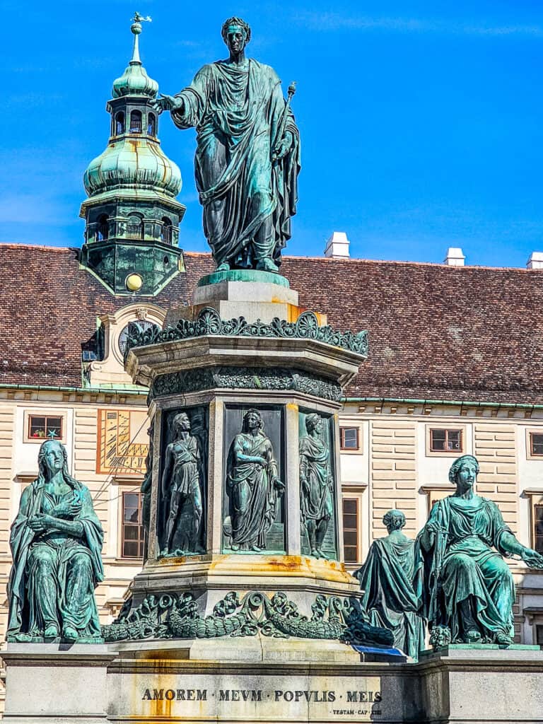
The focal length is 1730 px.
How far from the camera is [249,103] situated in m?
18.5

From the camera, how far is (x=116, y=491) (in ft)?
172

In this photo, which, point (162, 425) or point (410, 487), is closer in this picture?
point (162, 425)

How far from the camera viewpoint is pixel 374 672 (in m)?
16.0

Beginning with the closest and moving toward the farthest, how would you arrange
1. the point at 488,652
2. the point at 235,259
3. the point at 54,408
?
1. the point at 488,652
2. the point at 235,259
3. the point at 54,408

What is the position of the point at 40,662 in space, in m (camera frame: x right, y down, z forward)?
(-1.98, 2.58, 14.84)

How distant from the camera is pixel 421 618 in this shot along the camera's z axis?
18.3 metres

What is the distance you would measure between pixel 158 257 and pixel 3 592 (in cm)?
1280

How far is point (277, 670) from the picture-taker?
15.7 meters

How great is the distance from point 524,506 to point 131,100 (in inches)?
777

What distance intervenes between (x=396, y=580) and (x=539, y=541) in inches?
1425

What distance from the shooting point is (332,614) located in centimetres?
1659

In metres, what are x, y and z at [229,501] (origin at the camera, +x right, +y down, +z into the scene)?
(-0.41, 1.36, 16.89)

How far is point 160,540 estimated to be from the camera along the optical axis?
17.2 m

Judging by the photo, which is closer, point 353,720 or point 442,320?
point 353,720

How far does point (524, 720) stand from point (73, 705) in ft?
13.0

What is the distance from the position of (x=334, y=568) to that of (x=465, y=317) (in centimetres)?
3880

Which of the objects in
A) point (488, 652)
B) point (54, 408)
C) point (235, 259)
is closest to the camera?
point (488, 652)

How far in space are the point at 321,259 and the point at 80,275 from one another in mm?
8014

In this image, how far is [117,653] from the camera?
52.0 feet

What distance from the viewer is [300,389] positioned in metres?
17.4

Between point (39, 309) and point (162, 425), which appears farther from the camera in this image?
point (39, 309)

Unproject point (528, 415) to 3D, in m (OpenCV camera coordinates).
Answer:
(7.96, 1.65, 53.66)
